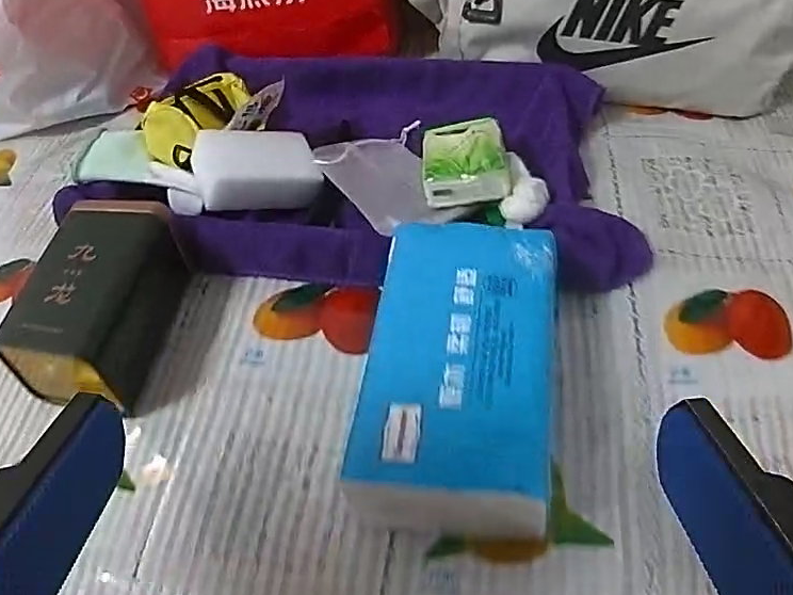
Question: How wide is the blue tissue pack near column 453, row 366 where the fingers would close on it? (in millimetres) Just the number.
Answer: 88

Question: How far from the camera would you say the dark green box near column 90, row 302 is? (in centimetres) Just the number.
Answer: 33.4

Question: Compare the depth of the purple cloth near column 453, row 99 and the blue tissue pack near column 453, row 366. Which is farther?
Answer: purple cloth

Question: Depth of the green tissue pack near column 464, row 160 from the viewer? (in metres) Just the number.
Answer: 0.419

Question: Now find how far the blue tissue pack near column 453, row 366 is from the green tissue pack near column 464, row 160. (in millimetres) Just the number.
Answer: 168

